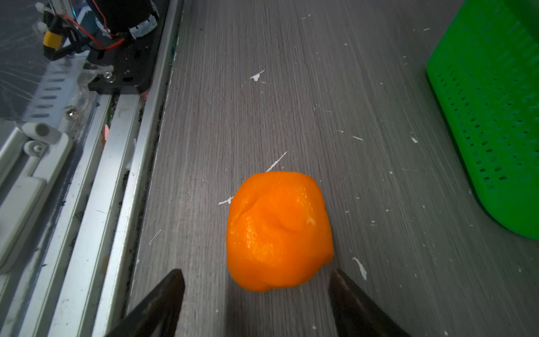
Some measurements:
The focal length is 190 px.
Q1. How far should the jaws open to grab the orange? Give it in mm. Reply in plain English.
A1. The width across the orange works out to 56 millimetres.

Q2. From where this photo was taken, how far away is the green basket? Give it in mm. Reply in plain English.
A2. The z-distance from the camera to the green basket is 150 millimetres.

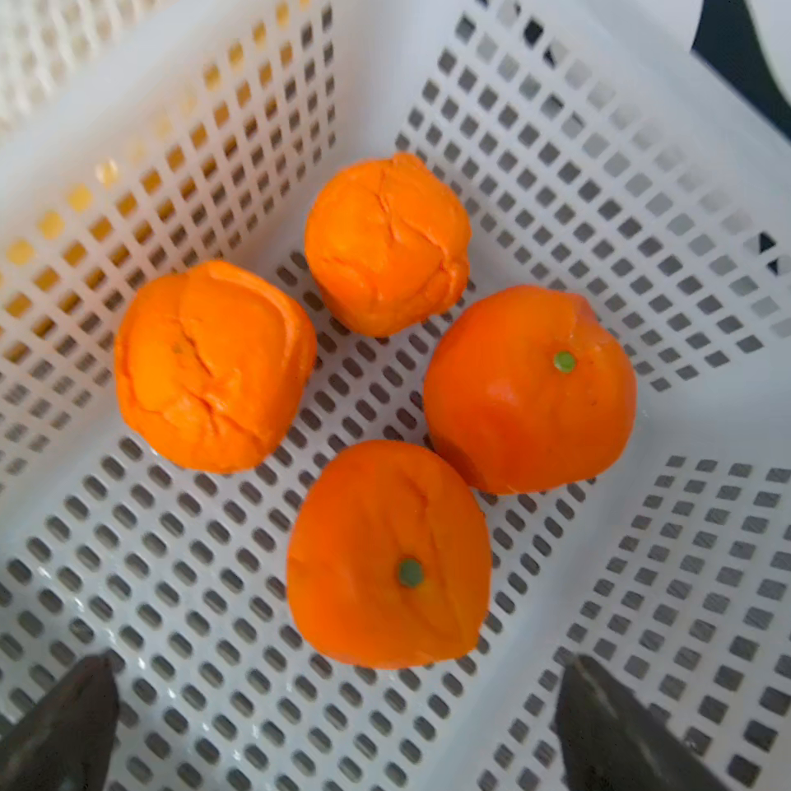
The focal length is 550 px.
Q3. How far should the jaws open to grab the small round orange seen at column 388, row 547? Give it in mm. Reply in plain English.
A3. The width across the small round orange seen at column 388, row 547 works out to 67 millimetres.

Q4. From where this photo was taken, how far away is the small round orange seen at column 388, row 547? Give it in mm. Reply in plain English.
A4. The z-distance from the camera to the small round orange seen at column 388, row 547 is 171 millimetres.

